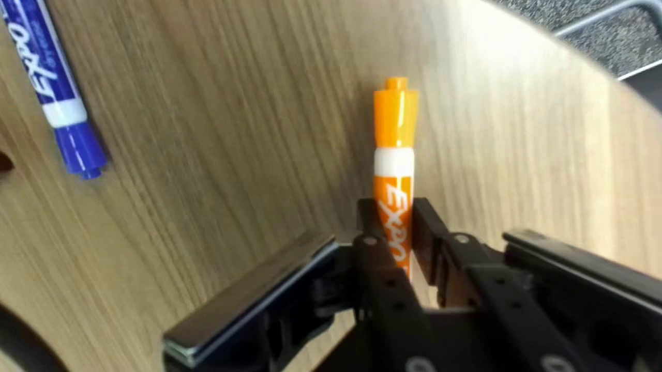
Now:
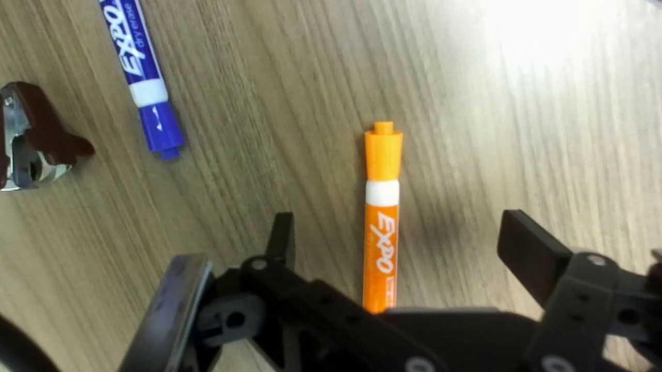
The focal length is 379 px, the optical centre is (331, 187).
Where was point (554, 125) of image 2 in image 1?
[471, 159]
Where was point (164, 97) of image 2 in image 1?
[82, 117]
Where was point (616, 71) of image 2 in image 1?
[529, 111]
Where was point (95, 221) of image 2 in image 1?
[19, 235]
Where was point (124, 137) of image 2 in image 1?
[45, 153]
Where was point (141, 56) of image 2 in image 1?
[53, 76]
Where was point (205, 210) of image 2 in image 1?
[133, 227]
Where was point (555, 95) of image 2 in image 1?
[472, 131]
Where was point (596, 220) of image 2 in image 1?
hidden
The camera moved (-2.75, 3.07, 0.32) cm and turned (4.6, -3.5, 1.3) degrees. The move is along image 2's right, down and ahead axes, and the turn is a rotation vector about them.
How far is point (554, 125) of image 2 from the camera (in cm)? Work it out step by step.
In image 1: (471, 159)
Lens distortion: small
Without the rotation = (471, 159) rotated by (-4.6, 3.5, -1.3) degrees = (497, 186)
Disparity in y = 186 - 125 = 61 px
Pixels from centre = 186 - 187 = -1 px
Depth = (focal length × move down - pixels from centre × move ahead) / disparity = (379 × 3.07 - (-1) × 0.32) / 61 = (1163.53 - (-0.32)) / 61 = 1163.85 / 61 = 19.1 cm
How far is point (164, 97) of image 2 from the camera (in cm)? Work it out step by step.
In image 1: (82, 117)
Lens distortion: small
Without the rotation = (82, 117) rotated by (-4.6, 3.5, -1.3) degrees = (115, 155)
Disparity in y = 155 - 97 = 58 px
Pixels from centre = 155 - 187 = -32 px
Depth = (focal length × move down - pixels from centre × move ahead) / disparity = (379 × 3.07 - (-32) × 0.32) / 58 = (1163.53 - (-10.24)) / 58 = 1173.77 / 58 = 20.2 cm
